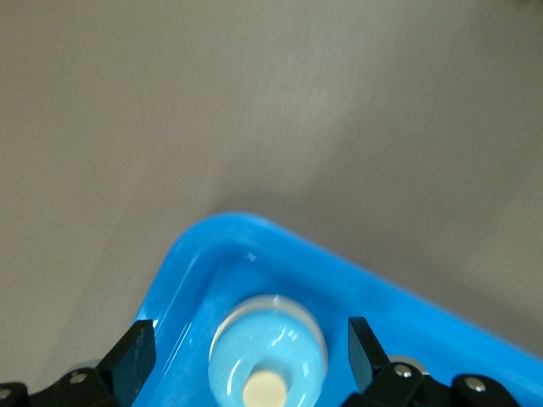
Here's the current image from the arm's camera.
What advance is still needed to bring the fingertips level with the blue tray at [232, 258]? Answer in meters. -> 0.021 meters.
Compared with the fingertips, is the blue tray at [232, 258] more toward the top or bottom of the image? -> Top.
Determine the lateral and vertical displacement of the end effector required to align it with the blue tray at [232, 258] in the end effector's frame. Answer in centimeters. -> Left by 1.1 centimeters and up by 2.8 centimeters.
